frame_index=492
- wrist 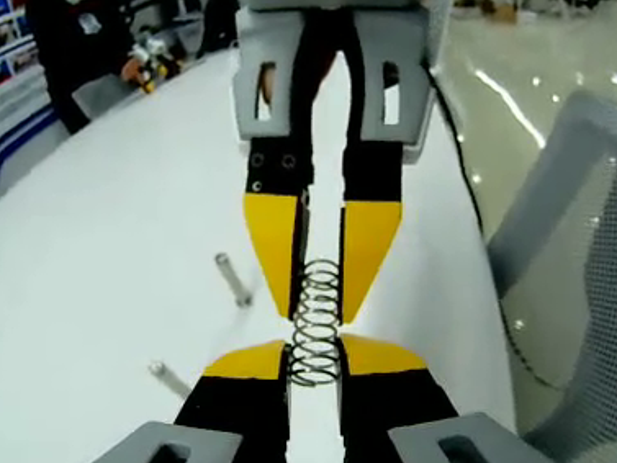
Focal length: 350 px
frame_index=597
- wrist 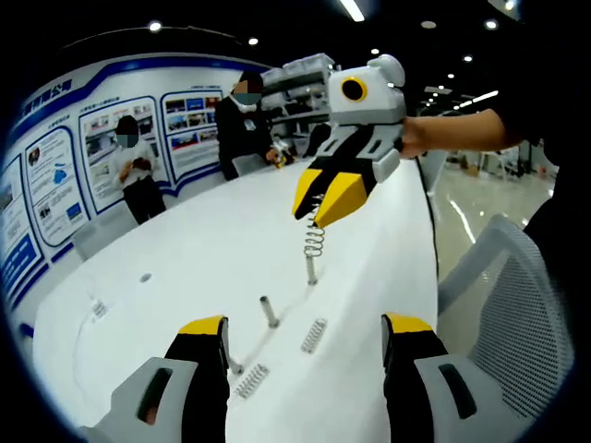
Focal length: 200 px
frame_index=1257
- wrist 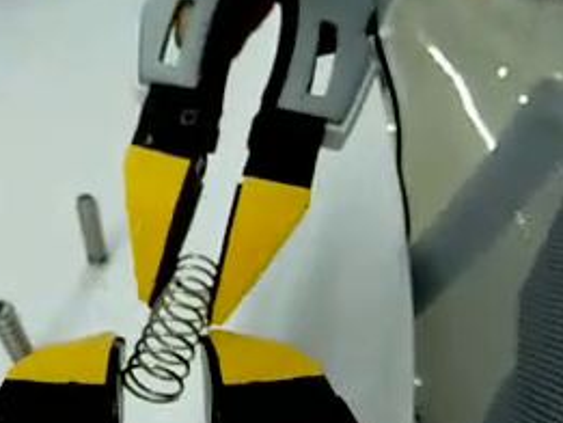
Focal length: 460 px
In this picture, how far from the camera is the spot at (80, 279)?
approx. 12 inches
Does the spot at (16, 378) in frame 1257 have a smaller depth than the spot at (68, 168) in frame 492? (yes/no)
yes
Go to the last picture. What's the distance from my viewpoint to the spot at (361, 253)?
approx. 14 inches
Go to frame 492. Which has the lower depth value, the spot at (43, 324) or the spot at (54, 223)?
the spot at (43, 324)
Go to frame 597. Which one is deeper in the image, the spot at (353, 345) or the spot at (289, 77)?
the spot at (289, 77)
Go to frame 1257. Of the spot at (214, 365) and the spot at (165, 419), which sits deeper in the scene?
the spot at (165, 419)
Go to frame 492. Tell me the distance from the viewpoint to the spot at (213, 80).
approx. 41 inches
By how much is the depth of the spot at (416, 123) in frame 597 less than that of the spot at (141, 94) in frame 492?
41 inches
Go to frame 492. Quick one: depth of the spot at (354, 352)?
approx. 4 inches
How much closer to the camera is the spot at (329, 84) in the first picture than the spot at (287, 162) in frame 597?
30 inches
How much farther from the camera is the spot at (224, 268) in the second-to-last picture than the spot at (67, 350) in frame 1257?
12 inches
